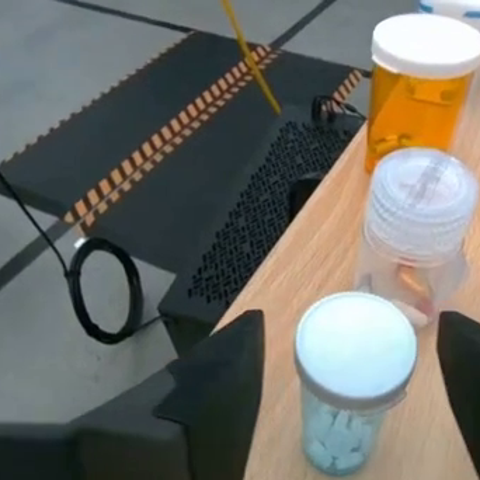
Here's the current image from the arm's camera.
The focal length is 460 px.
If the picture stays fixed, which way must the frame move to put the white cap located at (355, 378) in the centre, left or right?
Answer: right
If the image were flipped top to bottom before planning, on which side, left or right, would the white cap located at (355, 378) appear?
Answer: right
